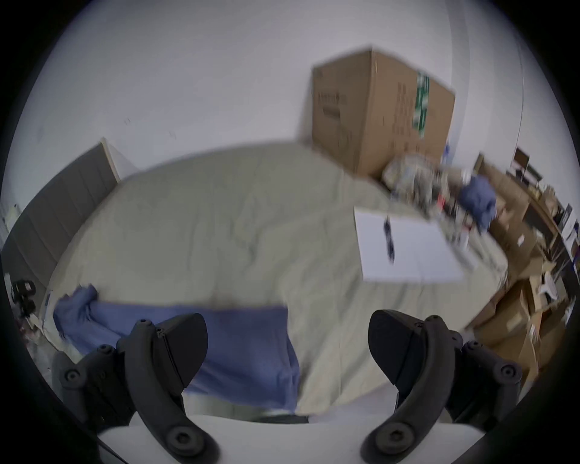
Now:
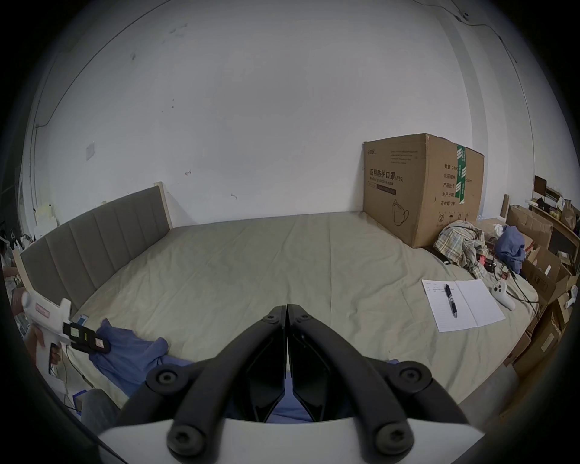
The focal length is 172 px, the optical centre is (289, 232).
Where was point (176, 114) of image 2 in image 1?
out of view
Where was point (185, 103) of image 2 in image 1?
out of view
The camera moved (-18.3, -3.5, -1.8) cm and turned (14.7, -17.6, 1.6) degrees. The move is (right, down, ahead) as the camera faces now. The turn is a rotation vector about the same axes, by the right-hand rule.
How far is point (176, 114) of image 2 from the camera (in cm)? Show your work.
Match in image 1: out of view, so can't triangulate
Estimated depth ≈ 86.9 cm
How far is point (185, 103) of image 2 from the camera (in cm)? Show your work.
Match in image 1: out of view, so can't triangulate
Estimated depth ≈ 84.0 cm
